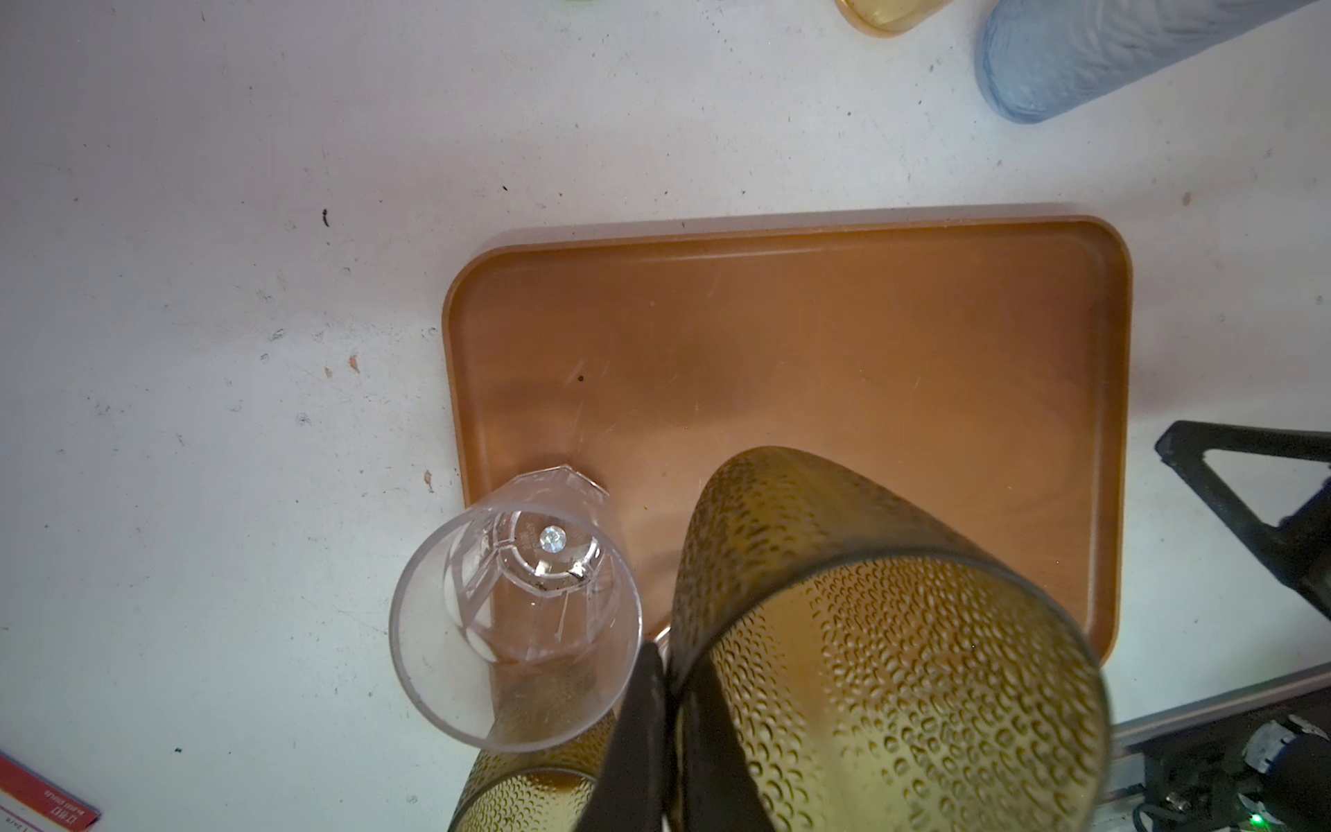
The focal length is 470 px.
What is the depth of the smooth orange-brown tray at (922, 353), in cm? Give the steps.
True span ≈ 38.8 cm
Edge pixels: (454, 413), (1124, 438)
Span in pixels = √((1124 - 454)² + (438 - 413)²) = 670 px
Distance = focal length × true span / span in pixels = 470 × 38.8 / 670 = 27.2 cm
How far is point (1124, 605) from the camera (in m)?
0.310
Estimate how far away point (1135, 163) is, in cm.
27.7
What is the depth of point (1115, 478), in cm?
28.8
